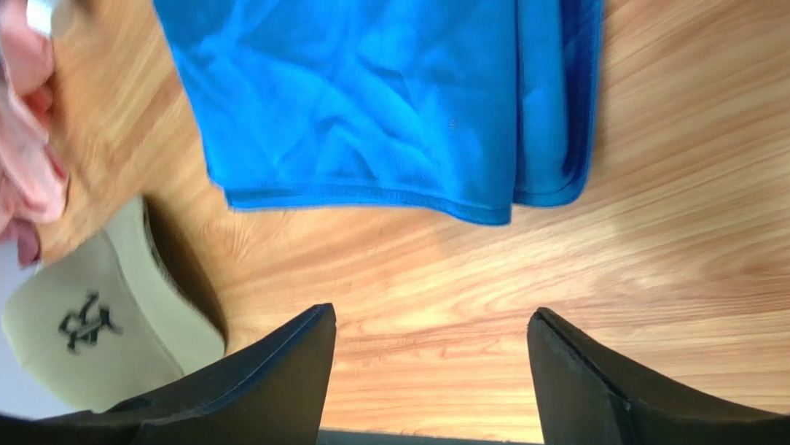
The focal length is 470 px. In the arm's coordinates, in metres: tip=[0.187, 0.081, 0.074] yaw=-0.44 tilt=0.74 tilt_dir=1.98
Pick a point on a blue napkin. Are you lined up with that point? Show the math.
Blue napkin: pixel (386, 103)
Spot straight below the gripper: (519, 248)
Error right in the picture ≈ -0.067 m
Error up in the picture ≈ 0.056 m
Picture right, in the arm's axes = (cos(yaw), sin(yaw)) = (cos(-0.44), sin(-0.44)) = (0.905, -0.426)
Picture up, in the arm's axes = (-sin(yaw), cos(yaw)) = (0.426, 0.905)
Move = error right × picture right + error up × picture up = -0.067 × (0.905, -0.426) + 0.056 × (0.426, 0.905) = (-0.037, 0.079) m
New position = tip + move = (0.187, 0.081) + (-0.037, 0.079) = (0.150, 0.160) m
Distance to move = √((-0.037)² + 0.079²) = 0.087 m
Lined up (within 0.02 m)? 0.087 ≥ 0.02, so no
